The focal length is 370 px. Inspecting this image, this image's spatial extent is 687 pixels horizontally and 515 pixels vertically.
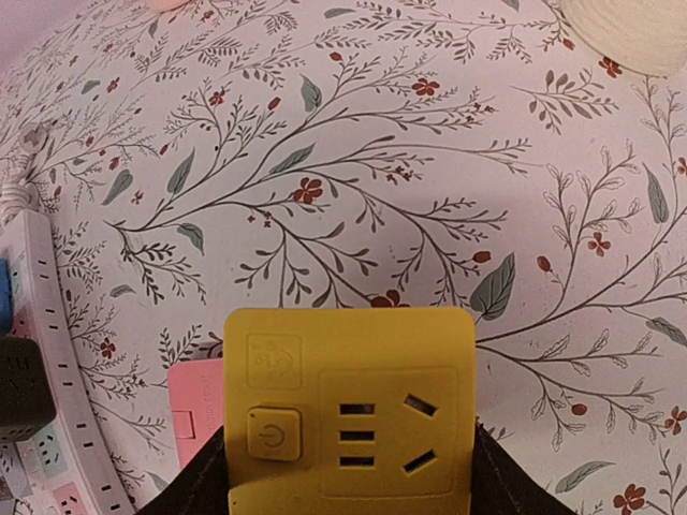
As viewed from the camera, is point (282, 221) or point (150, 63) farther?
point (150, 63)

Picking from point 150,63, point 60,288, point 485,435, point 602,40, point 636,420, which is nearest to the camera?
point 485,435

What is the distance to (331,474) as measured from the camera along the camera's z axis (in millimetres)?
77

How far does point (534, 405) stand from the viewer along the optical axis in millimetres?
140

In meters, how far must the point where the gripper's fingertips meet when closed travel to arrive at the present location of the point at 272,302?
0.098

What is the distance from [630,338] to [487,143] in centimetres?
12.3

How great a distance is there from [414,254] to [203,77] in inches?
7.88

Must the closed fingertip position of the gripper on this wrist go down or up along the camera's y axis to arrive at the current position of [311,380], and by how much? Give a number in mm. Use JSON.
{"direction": "up", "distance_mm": 23}

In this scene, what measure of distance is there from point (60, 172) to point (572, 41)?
417mm

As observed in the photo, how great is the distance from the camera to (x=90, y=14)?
1.126 ft

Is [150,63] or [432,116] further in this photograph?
[150,63]

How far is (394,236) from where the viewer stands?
0.174 m

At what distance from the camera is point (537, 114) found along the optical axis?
0.173m

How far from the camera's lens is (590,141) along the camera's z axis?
16.2 centimetres

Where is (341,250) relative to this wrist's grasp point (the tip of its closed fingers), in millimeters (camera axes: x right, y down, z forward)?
(-3, -54, 84)

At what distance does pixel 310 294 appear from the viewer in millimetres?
176

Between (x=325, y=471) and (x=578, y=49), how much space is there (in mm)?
260

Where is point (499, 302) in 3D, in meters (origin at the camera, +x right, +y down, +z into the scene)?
(0.070, 0.021, 0.155)

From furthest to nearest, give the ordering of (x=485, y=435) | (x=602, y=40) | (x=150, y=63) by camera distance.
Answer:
(x=150, y=63) → (x=602, y=40) → (x=485, y=435)

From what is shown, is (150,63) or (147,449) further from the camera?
(150,63)

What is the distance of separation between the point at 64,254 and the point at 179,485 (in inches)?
9.88

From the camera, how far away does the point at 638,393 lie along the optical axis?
0.128m

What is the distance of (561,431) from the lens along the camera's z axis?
0.133 metres

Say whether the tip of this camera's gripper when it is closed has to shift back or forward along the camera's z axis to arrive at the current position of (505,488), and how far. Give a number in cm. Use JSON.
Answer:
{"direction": "back", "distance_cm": 3.4}

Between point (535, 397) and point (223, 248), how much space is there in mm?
174

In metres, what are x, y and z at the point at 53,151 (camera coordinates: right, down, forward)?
(-0.284, -0.100, 0.268)

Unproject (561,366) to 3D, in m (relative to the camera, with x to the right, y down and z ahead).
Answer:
(0.099, 0.051, 0.141)
